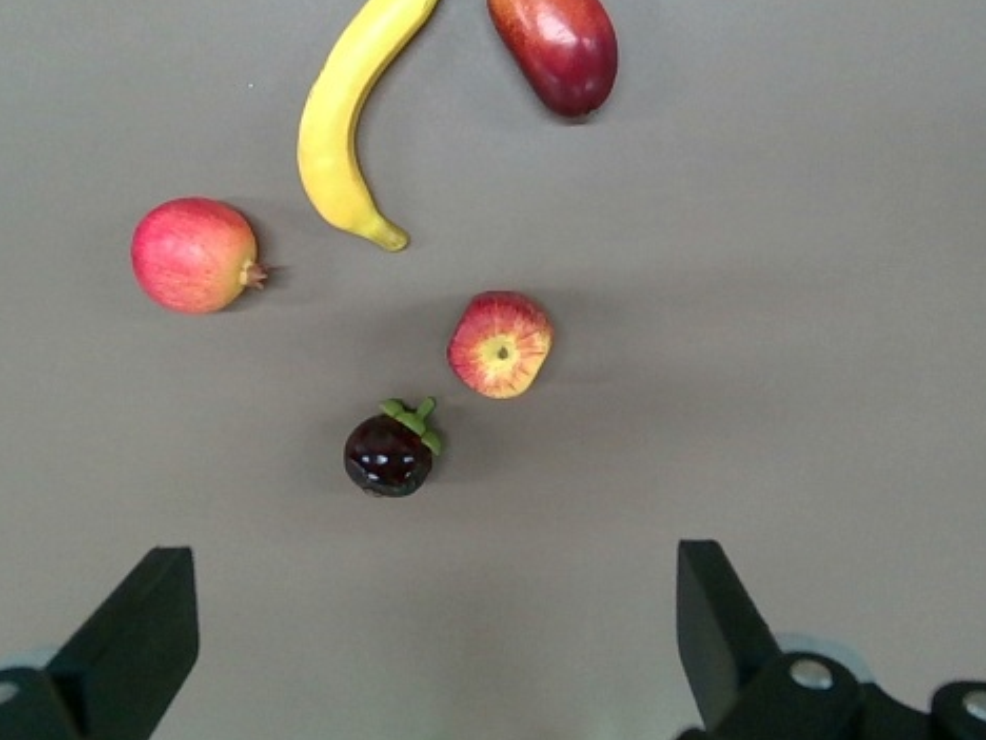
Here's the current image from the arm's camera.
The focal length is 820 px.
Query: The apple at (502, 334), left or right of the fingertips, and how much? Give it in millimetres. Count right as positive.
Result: +16
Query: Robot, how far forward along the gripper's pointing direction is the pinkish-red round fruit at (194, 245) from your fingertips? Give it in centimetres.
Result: 35.8
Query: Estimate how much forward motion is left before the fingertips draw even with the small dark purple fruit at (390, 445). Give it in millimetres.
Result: 383
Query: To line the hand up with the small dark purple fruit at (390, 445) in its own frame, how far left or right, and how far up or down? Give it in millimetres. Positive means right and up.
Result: [-60, -102]
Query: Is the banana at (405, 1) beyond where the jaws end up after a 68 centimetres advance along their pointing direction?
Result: no
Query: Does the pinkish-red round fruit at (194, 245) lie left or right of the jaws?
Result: left
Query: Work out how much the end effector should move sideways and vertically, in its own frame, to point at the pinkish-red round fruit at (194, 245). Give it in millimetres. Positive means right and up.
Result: [-180, +36]
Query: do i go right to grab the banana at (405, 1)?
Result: no
